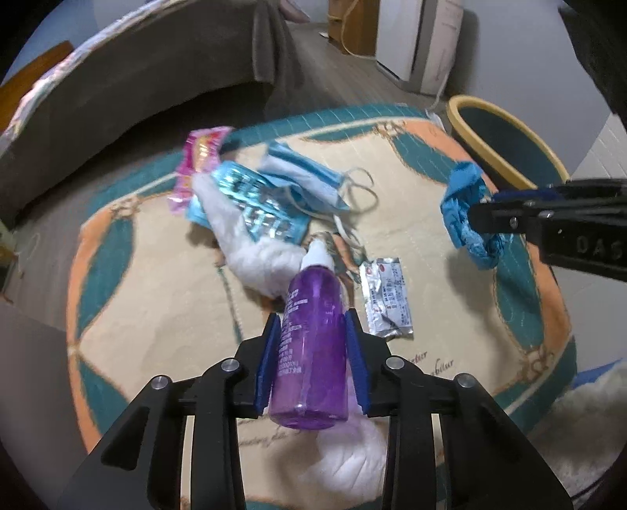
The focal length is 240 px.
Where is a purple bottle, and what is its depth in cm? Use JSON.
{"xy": [314, 345], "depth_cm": 9.5}
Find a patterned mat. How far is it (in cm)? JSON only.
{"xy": [137, 275], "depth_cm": 17.7}
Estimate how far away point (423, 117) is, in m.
0.271
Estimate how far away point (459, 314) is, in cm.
15.5
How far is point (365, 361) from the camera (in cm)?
8.2
